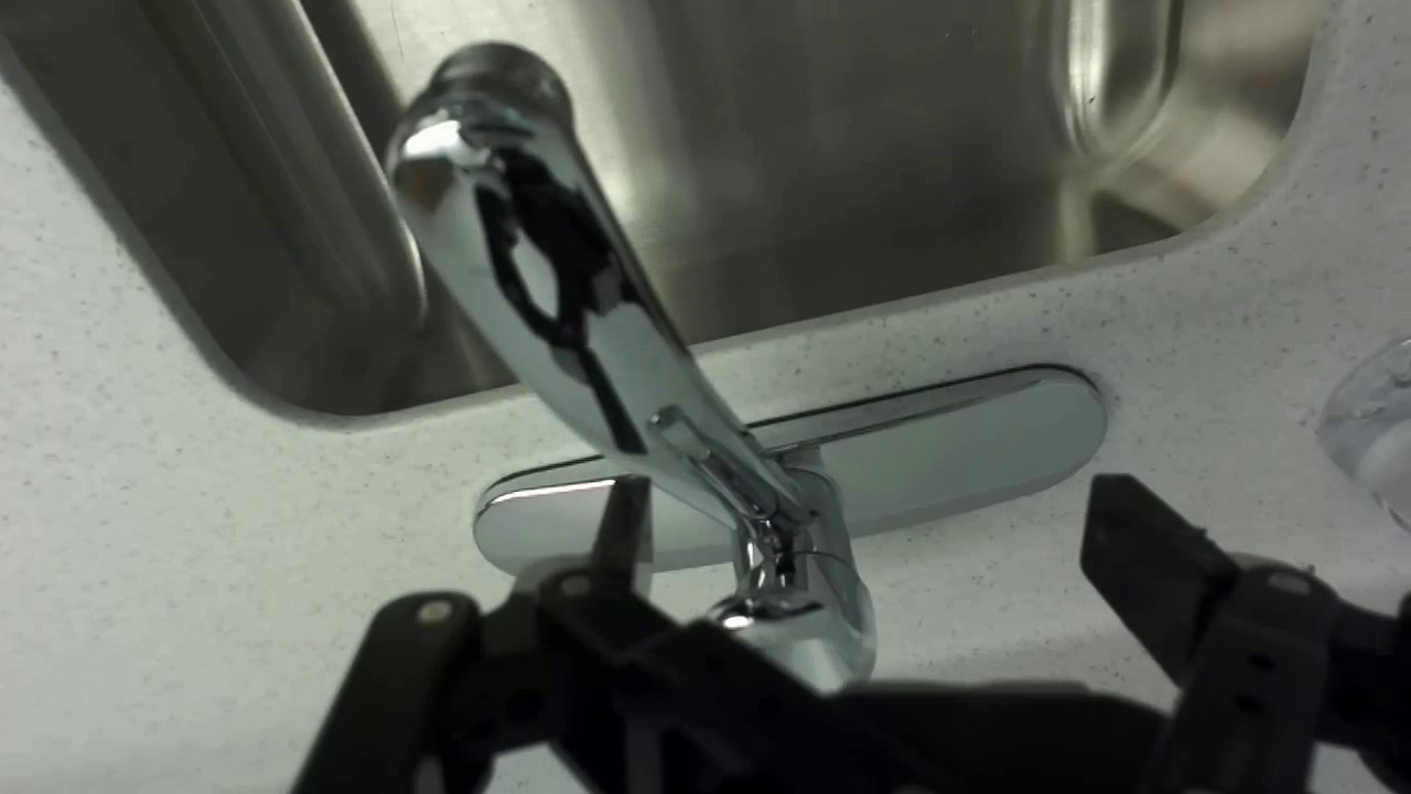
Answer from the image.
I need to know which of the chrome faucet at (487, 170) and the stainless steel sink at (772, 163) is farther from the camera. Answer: the stainless steel sink
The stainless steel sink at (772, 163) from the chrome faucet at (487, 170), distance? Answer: 324 mm
